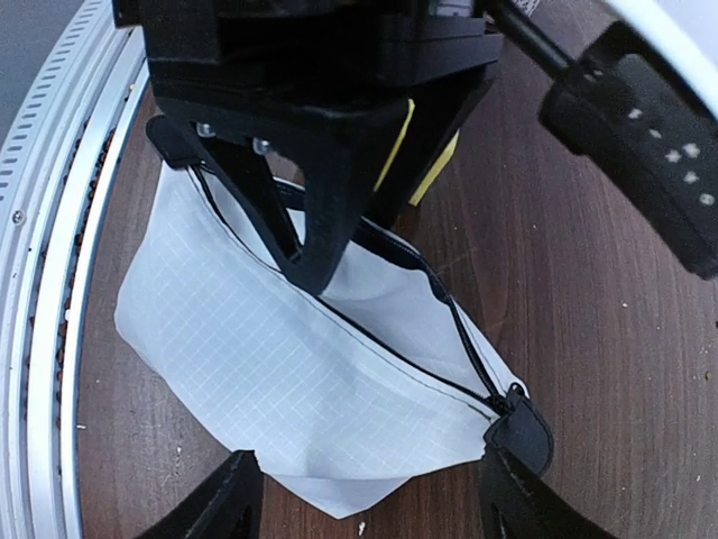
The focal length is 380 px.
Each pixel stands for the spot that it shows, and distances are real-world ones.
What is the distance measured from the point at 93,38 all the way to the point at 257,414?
366 millimetres

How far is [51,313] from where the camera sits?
191 millimetres

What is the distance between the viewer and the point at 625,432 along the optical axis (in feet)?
0.80

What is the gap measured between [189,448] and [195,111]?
19.3cm

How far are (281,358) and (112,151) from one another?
21.2 cm

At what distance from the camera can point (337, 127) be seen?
2.37 inches

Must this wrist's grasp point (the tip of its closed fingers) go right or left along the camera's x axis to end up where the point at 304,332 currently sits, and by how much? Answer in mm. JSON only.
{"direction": "left", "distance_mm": 26}

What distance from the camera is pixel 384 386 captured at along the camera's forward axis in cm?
14.5

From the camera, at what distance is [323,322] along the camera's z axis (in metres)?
0.15

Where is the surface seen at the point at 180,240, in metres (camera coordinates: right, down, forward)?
(-0.082, -0.012, 0.155)

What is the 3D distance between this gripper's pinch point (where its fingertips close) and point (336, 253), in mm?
59

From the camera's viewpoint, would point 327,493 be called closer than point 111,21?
Yes

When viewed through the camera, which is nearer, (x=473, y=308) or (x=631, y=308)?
(x=473, y=308)

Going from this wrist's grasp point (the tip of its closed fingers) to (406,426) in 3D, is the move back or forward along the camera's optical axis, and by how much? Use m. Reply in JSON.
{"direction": "forward", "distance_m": 0.045}

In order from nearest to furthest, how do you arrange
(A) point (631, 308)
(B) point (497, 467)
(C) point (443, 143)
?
(B) point (497, 467)
(C) point (443, 143)
(A) point (631, 308)

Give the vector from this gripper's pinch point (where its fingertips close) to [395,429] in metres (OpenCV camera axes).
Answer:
(0.010, 0.008, 0.045)

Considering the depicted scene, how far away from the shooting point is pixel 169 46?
0.202 feet

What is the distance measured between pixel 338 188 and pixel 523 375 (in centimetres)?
22.2

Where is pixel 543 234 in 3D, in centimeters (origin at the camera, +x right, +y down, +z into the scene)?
(14.1, -2.6, 27.7)

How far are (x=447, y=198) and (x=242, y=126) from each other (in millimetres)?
215

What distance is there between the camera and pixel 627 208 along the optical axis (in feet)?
1.02

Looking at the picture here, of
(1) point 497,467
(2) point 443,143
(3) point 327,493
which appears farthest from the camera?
(3) point 327,493

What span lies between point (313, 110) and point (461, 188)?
23.0 centimetres

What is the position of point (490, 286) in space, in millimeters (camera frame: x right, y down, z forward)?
(88, 14, 255)

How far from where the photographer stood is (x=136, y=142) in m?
0.24

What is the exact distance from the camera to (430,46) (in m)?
0.06

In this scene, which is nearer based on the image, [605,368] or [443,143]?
[443,143]
